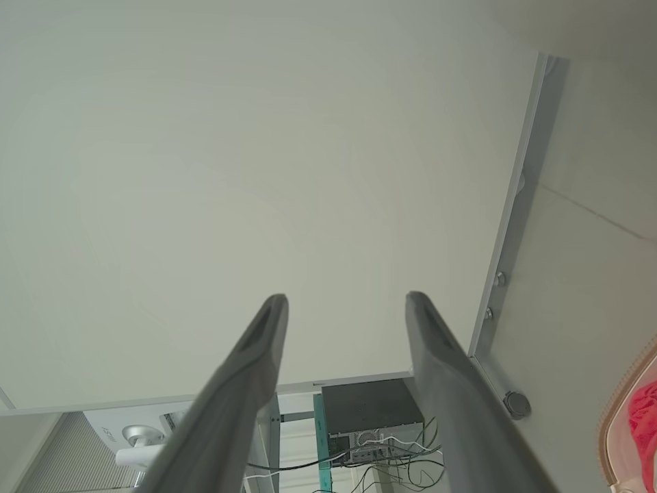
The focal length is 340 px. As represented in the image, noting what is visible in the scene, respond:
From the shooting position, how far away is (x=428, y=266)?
0.754m

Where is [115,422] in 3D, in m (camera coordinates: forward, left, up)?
(1.134, 0.741, -0.610)

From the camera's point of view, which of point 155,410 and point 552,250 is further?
point 155,410

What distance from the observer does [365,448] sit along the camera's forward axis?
4.889 feet

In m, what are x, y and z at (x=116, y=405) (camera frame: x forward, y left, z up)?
(0.812, 0.526, -0.394)

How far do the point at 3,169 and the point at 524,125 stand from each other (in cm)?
92.2

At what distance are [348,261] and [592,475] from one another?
62.7 centimetres

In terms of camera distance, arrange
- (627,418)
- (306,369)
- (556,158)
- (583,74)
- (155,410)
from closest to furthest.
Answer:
(627,418)
(583,74)
(556,158)
(306,369)
(155,410)

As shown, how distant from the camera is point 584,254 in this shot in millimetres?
589

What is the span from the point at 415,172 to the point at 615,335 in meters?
0.451

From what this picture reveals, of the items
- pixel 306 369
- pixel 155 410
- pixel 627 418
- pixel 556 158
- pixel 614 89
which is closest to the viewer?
pixel 627 418

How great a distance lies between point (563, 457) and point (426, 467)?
3.263ft

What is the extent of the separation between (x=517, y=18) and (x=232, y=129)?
0.450 meters

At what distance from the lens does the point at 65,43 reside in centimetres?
51.5

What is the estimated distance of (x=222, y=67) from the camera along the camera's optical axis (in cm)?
55.6

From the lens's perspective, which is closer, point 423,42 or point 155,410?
point 423,42

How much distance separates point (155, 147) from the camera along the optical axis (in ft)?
1.938

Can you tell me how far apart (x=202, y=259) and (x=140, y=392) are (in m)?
0.405

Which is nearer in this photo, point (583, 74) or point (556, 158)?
point (583, 74)

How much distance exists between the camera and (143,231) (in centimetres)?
64.6

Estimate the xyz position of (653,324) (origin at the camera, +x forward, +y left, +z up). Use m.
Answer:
(0.455, -0.486, -0.115)

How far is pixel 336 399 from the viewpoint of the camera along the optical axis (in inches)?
67.53

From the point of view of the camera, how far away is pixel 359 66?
57.7cm
